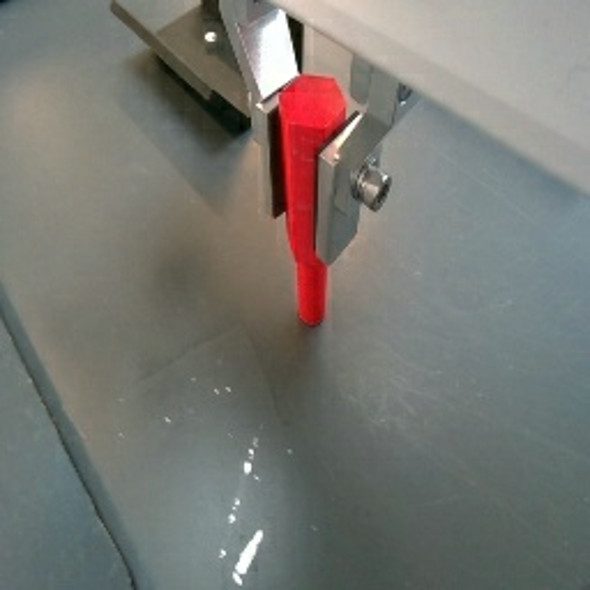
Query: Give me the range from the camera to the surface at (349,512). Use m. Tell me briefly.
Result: 0.158 meters, roughly.
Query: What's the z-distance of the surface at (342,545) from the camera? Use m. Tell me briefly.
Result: 0.153 meters, roughly.
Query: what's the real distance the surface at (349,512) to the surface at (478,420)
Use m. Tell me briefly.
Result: About 0.072 meters.
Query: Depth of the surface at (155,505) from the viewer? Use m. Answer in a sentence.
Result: The depth is 0.159 meters.
